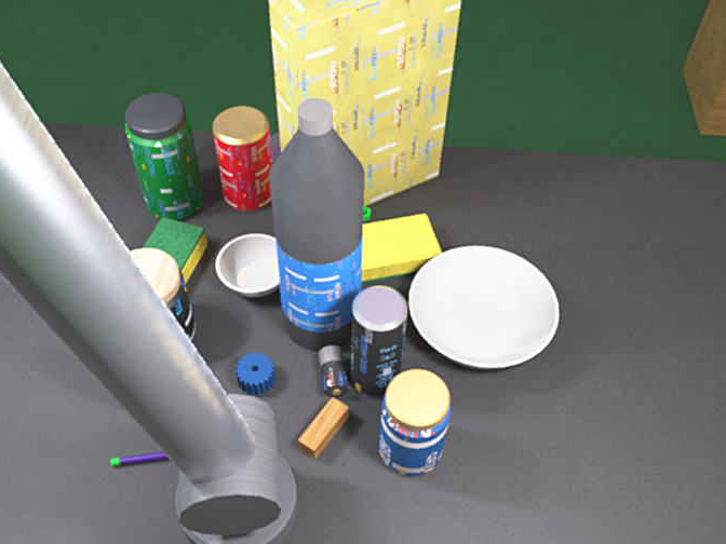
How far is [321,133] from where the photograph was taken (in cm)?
69.6

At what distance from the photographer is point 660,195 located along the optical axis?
1.069 meters

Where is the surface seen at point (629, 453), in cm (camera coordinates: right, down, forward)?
(27.2, 18.6, 84.2)

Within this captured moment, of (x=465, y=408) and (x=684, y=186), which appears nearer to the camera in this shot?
(x=465, y=408)

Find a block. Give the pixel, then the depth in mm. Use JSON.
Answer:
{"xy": [323, 429], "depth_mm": 827}

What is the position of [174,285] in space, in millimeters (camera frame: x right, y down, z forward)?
(-193, 14, 833)

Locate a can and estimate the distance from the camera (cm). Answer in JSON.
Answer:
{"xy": [244, 157], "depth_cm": 96.0}

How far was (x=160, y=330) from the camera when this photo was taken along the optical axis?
0.529 metres

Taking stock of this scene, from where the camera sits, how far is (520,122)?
2.135m

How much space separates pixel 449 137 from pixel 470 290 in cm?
119.8

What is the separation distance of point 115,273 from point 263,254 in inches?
19.89

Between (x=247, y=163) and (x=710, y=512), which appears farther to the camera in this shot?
(x=247, y=163)

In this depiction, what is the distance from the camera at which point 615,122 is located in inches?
84.34

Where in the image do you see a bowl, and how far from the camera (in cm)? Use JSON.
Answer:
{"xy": [250, 266], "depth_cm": 97.8}

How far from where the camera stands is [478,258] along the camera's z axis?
3.129 ft

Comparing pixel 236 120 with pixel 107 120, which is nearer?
pixel 236 120

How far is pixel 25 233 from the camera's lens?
1.364 feet

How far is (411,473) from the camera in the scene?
81.1 cm

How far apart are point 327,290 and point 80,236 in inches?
15.74

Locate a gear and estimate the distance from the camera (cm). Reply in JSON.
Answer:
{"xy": [255, 374], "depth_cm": 86.5}

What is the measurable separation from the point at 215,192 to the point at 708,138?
1.523 meters
